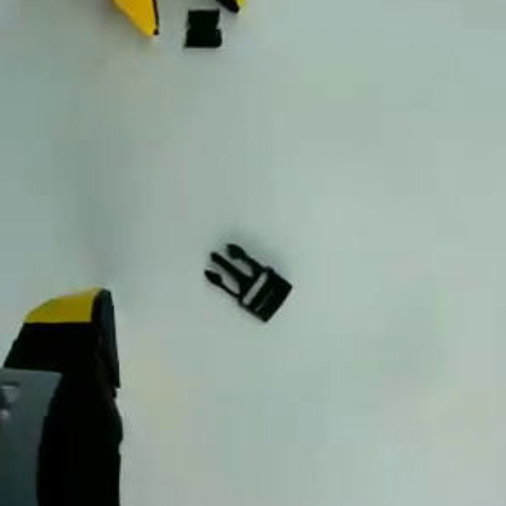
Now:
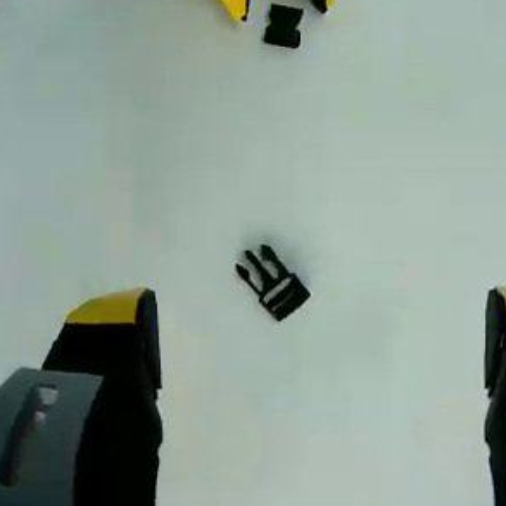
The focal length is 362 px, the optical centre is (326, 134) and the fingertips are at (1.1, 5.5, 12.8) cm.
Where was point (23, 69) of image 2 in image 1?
out of view
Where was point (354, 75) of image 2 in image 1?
[282, 65]
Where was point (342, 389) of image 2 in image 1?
[353, 383]
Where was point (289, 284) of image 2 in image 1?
[266, 280]
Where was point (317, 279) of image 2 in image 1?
[295, 271]
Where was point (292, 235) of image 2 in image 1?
[259, 232]
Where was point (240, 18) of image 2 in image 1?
[153, 32]
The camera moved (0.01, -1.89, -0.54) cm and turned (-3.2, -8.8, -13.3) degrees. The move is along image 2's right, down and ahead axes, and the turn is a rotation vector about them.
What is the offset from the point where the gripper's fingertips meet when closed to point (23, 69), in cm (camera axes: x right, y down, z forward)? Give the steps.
Match in image 1: out of view, so can't triangulate
Depth ≈ 15.5 cm
Right of the camera ≈ -17.8 cm
Down from the camera ≈ -3.8 cm
Offset = (right, down, depth) - fingertips = (-17.8, -3.8, 15.5) - (1.1, 5.5, 12.8) = (-18.9, -9.3, 2.7) cm
Would closing now pinch that exact spot? no
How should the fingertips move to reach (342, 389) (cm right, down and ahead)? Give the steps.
Match in image 1: (353, 383)
Lens distortion: too large to triangulate
Depth ≈ 13.6 cm
Right of the camera ≈ 0.8 cm
Down from the camera ≈ 11.7 cm
Offset = (right, down, depth) - fingertips = (0.8, 11.7, 13.6) - (1.1, 5.5, 12.8) = (-0.3, 6.2, 0.8) cm
Would closing now pinch that exact spot? no
